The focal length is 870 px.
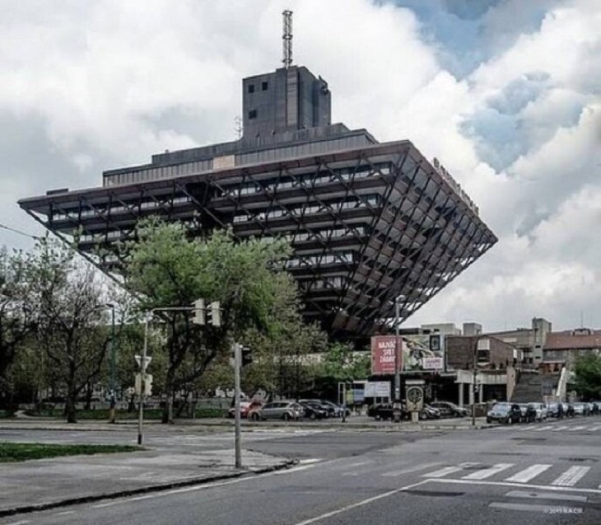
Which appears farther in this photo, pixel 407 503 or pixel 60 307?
pixel 60 307

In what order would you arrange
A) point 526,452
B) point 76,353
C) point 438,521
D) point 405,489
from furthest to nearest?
point 76,353, point 526,452, point 405,489, point 438,521

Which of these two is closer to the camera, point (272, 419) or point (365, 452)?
point (365, 452)

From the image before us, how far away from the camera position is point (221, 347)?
59188 millimetres

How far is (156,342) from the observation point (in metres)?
71.2

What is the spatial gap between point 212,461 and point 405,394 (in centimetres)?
4511

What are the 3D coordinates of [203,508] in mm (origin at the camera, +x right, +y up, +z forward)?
(-1572, -3999, 14086)

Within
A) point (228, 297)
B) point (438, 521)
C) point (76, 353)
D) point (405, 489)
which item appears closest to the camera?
point (438, 521)

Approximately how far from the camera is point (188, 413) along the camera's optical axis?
239ft

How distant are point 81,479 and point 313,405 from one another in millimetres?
53974

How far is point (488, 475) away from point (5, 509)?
10984 millimetres

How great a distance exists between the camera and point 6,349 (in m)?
59.8

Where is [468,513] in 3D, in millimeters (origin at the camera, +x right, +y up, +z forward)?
(2526, -3786, 13070)

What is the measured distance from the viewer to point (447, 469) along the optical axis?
22.0 metres

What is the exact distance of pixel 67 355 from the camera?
6391 centimetres

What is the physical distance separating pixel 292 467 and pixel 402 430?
1004 inches

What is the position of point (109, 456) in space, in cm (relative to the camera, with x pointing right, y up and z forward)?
(-596, -603, 2700)

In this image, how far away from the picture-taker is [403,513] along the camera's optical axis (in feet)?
43.3

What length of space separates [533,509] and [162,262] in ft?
147

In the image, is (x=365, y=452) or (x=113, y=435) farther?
(x=113, y=435)

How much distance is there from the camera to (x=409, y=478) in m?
19.4

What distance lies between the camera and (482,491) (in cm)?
1633

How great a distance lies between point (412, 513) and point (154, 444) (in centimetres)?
2242
